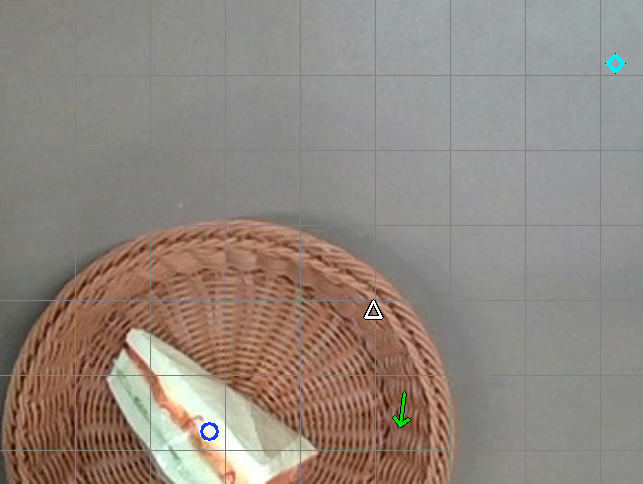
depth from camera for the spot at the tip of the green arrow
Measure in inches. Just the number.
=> 23.1
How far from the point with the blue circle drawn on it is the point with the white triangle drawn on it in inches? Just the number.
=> 5.1
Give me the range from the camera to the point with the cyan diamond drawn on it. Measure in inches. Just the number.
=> 23.2
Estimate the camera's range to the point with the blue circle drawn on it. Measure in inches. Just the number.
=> 19.6
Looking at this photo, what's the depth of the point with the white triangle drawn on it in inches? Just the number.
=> 21.5
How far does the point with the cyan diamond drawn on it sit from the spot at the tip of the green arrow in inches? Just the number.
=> 10.9
